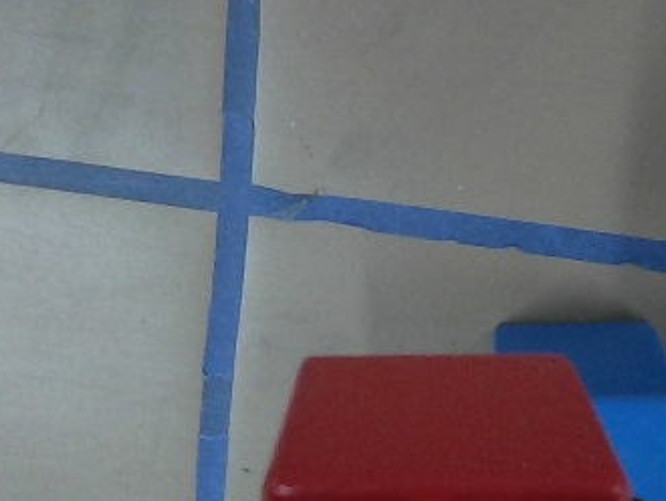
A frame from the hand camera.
1. What is the direct line distance between point (346, 221) and point (295, 180) (millimeters)?
20 mm
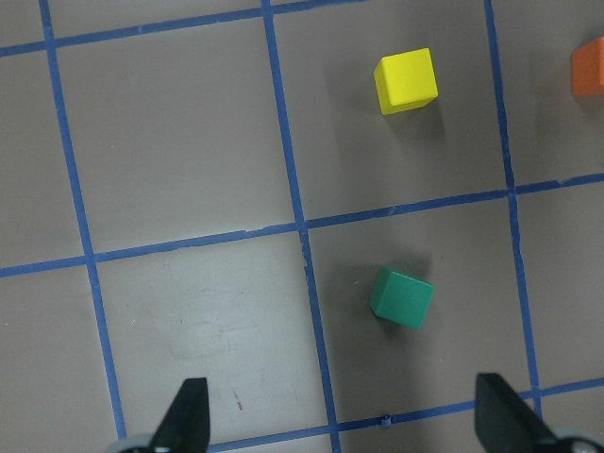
2. What is the direct line distance between point (204, 156) and point (360, 408) (millimeters)?
338 mm
